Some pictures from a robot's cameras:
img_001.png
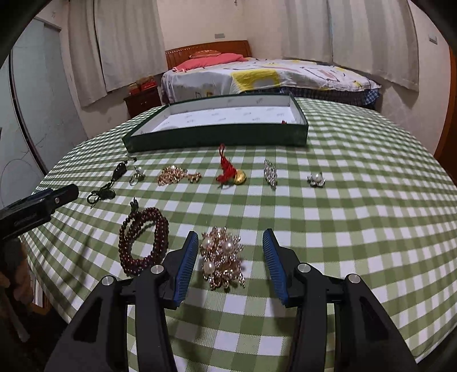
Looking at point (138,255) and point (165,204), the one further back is point (165,204).
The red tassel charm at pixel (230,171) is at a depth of 20.0 cm.
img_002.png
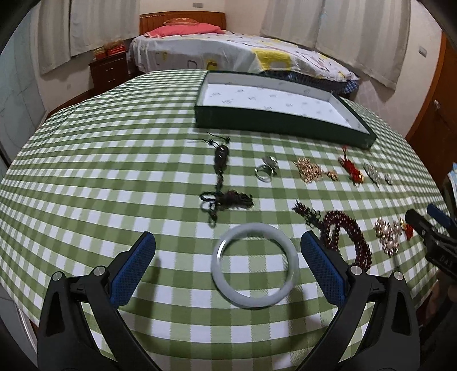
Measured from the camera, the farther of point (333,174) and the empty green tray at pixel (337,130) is the empty green tray at pixel (337,130).
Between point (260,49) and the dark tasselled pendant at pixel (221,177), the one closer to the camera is the dark tasselled pendant at pixel (221,177).
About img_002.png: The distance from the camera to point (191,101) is 29.6 cm.
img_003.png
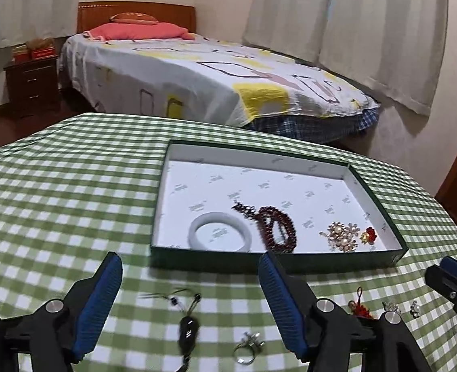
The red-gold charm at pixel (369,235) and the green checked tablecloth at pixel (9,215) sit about 48.8 cm from each other.
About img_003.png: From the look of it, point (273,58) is 163.0 cm from the camera.
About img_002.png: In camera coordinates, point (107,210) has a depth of 14.4 cm.
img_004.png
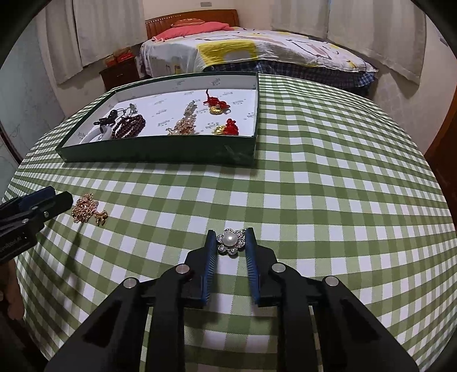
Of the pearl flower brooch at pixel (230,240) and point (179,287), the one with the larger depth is the pearl flower brooch at pixel (230,240).
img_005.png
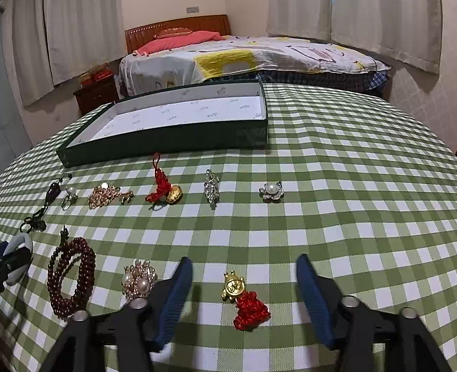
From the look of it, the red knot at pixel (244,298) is 10.8 cm from the camera.
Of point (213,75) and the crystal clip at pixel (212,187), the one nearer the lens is the crystal clip at pixel (212,187).
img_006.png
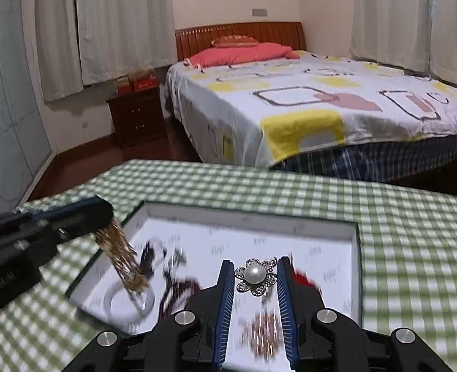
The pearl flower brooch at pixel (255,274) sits 11.5 cm from the camera.
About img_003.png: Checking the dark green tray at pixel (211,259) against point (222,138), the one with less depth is the dark green tray at pixel (211,259).
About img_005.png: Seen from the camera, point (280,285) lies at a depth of 12.2 cm.
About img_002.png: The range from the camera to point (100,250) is 11.7 cm.
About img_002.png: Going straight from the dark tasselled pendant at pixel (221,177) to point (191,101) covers 19.7 cm.
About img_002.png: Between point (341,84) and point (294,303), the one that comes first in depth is point (294,303).
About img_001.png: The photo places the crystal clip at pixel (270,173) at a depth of 19.8 cm.
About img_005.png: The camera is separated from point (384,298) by 9.8 cm.
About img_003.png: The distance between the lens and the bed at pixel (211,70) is 70.4 cm.
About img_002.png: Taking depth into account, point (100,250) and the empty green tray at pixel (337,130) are 34.2 cm apart.
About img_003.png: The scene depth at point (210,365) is 16.0 cm.
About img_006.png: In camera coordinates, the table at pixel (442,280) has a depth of 22.7 cm.
